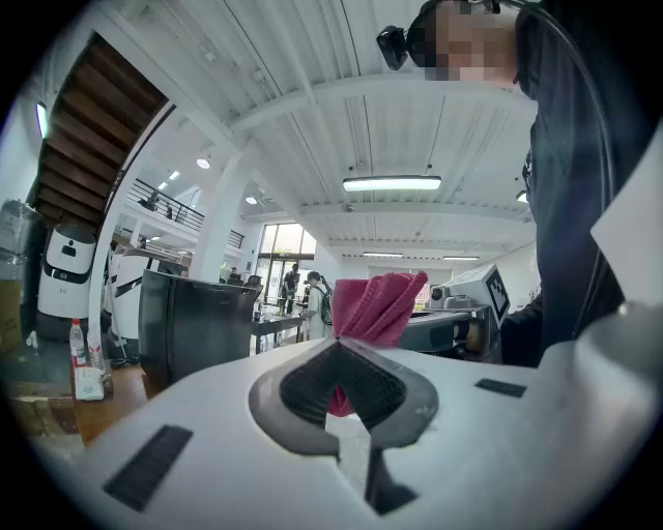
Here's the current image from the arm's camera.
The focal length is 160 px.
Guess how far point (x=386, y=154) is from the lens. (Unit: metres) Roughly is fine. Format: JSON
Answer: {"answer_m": 1.6}
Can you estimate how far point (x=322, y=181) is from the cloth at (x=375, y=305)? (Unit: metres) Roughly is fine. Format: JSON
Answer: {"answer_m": 2.5}
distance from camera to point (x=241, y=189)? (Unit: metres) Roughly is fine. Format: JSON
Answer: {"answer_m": 1.5}
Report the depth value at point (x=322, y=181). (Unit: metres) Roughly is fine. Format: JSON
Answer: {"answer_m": 2.3}
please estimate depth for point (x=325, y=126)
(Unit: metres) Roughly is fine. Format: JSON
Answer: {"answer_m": 1.4}
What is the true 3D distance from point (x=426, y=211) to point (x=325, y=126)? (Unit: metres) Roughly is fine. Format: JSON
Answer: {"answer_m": 2.0}
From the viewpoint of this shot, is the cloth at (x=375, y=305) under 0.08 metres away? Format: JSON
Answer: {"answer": false}
